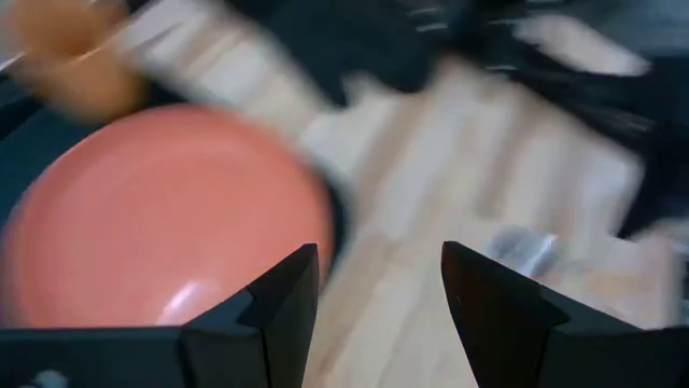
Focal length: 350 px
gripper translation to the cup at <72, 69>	left 9 inches / up 2 inches / forward 8 inches
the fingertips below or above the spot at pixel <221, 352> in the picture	above
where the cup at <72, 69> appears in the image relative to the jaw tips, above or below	above
